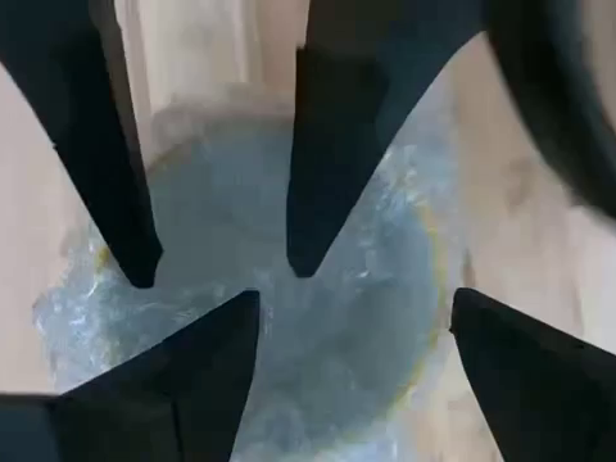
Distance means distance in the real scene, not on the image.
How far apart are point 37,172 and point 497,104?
23.4 cm

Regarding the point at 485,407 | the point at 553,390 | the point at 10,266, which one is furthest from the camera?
the point at 10,266

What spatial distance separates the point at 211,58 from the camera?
204mm

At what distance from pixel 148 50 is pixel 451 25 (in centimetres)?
17.2

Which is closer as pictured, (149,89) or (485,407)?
(485,407)

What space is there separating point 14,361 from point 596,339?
0.976 ft

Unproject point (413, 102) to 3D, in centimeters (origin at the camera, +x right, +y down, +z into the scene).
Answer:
(2.0, -2.4, 7.8)

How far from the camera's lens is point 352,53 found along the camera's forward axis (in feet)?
0.248

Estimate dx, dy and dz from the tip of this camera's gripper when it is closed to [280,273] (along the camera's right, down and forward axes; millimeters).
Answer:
(-20, -7, 6)

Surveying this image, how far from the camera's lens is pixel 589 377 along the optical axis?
0.061 m

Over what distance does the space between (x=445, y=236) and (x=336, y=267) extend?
0.395 feet

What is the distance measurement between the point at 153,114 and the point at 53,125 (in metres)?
0.141

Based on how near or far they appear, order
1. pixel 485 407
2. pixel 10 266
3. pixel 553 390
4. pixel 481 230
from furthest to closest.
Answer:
pixel 481 230 > pixel 10 266 > pixel 485 407 > pixel 553 390

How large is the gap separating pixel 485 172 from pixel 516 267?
55mm

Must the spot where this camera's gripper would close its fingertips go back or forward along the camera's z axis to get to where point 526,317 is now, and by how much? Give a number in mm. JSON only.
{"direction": "back", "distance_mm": 25}

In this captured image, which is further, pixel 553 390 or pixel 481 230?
pixel 481 230

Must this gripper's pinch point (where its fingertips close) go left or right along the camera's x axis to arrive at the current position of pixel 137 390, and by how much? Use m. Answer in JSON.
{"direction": "left", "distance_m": 0.036}

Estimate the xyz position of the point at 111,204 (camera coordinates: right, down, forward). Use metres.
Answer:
(-0.036, -0.005, 0.077)

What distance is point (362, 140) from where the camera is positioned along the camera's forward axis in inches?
3.18

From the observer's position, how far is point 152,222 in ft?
0.287

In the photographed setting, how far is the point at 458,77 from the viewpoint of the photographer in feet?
0.734

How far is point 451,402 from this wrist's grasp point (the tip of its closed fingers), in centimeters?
14.3

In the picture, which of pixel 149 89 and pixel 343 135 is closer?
pixel 343 135

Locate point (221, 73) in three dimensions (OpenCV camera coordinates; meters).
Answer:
(-0.042, -0.077, 0.204)

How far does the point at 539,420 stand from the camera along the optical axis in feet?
0.232

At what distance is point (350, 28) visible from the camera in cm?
7.6

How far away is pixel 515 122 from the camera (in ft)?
0.748
